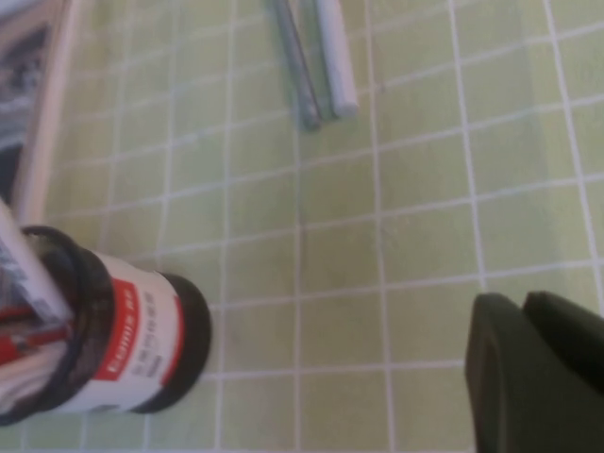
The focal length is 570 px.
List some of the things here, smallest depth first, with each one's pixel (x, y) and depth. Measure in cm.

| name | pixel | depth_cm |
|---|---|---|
| white marker | [343, 95] | 32.1 |
| gray pen | [310, 111] | 33.2 |

